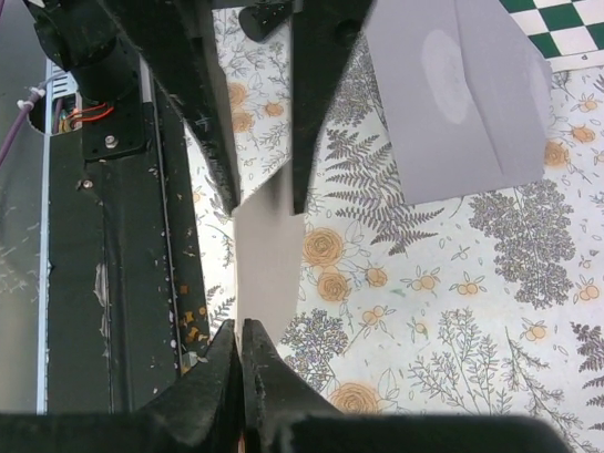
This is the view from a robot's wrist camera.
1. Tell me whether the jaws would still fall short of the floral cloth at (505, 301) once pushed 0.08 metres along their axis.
yes
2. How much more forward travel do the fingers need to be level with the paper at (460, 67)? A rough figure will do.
37 centimetres
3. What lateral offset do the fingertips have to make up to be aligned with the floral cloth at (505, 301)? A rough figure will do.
right by 22 centimetres
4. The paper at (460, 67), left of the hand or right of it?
right
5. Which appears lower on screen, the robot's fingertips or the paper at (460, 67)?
the robot's fingertips
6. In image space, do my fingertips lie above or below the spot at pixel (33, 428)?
above
